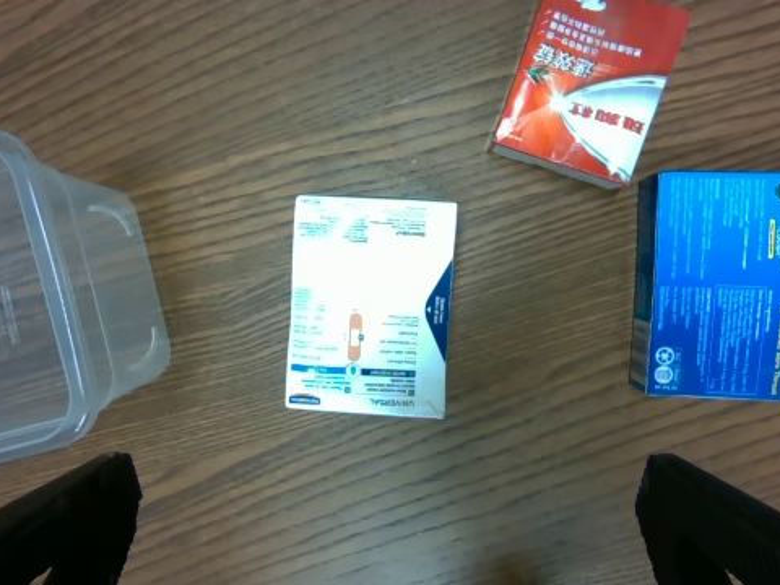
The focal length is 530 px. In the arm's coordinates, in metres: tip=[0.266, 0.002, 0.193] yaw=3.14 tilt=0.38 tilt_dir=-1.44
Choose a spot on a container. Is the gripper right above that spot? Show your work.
Container: at (15, 322)
Going straight down, the gripper lands at: (400, 341)
Error right in the image ≈ -0.234 m
Error up in the image ≈ 0.002 m
Image right, in the arm's axes = (cos(yaw), sin(yaw)) = (cos(3.14), sin(3.14)) = (-1.000, 0.002)
Image up, in the arm's axes = (-sin(yaw), cos(yaw)) = (-0.002, -1.000)
Move = error right × image right + error up × image up = -0.234 × (-1.000, 0.002) + 0.002 × (-0.002, -1.000) = (0.234, -0.002) m
New position = tip + move = (0.266, 0.002) + (0.234, -0.002) = (0.500, 0.000) m
Length of the move = √(0.234² + (-0.002)²) = 0.234 m
Lined up (within 0.02 m)? 0.234 ≥ 0.02, so no
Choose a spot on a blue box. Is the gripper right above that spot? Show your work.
Blue box: at (733, 226)
Going straight down, the gripper lands at: (400, 341)
Error right in the image ≈ 0.162 m
Error up in the image ≈ 0.057 m
Image right, in the arm's axes = (cos(yaw), sin(yaw)) = (cos(3.14), sin(3.14)) = (-1.000, 0.002)
Image up, in the arm's axes = (-sin(yaw), cos(yaw)) = (-0.002, -1.000)
Move = error right × image right + error up × image up = 0.162 × (-1.000, 0.002) + 0.057 × (-0.002, -1.000) = (-0.162, -0.057) m
New position = tip + move = (0.266, 0.002) + (-0.162, -0.057) = (0.104, -0.055) m
Length of the move = √((-0.162)² + (-0.057)²) = 0.172 m
Lined up (within 0.02 m)? 0.172 ≥ 0.02, so no
